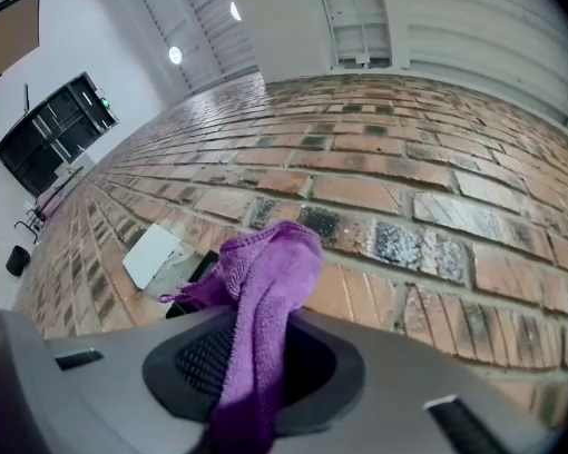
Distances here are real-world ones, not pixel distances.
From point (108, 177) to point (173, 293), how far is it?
1.175 meters

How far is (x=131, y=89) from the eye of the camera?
2796 mm

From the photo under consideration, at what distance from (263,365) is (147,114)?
6.379 m

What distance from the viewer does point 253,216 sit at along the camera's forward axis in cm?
20.9

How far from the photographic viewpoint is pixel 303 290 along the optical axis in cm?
10.4

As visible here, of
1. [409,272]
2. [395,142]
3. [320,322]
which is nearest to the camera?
[320,322]

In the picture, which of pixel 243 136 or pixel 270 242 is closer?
pixel 270 242

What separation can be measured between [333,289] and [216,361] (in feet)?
0.342

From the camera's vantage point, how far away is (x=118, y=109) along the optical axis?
2.756 meters

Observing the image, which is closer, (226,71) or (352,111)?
(352,111)

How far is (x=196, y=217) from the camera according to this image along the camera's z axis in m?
0.234

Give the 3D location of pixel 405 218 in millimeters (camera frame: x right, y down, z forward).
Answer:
(130, -8, 163)

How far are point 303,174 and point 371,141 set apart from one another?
5.41 inches

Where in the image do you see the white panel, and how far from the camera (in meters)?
[154, 255], 0.196 meters

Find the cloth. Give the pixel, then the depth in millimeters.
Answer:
(261,284), 96 millimeters

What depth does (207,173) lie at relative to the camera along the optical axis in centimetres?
31.2

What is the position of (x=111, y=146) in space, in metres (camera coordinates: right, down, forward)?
(-4.799, -2.340, 2.979)

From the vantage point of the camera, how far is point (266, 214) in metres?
0.207

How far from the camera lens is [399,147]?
0.234 meters
